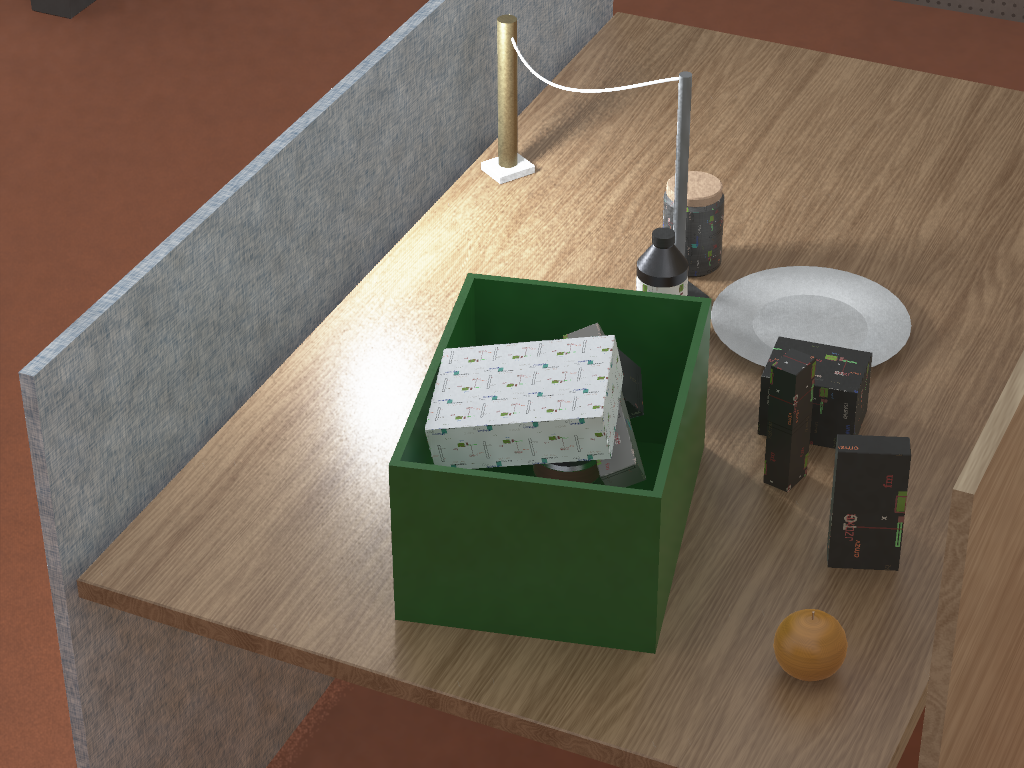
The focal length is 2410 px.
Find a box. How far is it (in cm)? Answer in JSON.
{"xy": [525, 403], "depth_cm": 268.7}
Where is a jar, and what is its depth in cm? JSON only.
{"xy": [699, 221], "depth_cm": 328.0}
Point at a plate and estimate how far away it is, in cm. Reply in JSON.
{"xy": [809, 312], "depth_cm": 325.7}
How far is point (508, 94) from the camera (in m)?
3.492
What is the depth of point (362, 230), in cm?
333.1
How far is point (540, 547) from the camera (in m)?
2.640
